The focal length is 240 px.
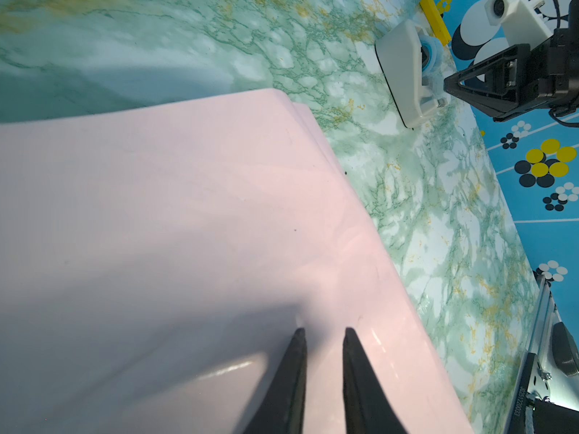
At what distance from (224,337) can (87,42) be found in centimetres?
17.2

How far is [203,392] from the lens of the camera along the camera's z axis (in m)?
0.084

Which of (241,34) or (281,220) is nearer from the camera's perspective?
(281,220)

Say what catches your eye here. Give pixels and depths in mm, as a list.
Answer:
- folded paper (186,225): 90 mm

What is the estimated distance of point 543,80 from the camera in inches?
8.20

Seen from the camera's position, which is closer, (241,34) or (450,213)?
(241,34)

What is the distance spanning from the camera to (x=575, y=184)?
0.413 meters

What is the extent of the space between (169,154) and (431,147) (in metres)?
0.364

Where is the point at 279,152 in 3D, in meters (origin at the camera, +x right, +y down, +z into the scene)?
(-0.004, -0.029, 0.115)

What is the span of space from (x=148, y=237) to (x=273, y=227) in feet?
0.143

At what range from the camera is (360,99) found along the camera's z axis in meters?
0.270

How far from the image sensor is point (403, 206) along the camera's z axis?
0.277m

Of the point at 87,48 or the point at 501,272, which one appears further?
the point at 501,272

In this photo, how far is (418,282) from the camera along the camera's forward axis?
26.4cm

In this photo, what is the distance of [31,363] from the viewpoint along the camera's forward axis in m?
0.071

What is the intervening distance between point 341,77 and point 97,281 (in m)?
0.270

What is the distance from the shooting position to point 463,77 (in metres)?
0.259

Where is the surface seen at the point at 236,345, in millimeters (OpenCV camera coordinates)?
(-18, 42, 90)
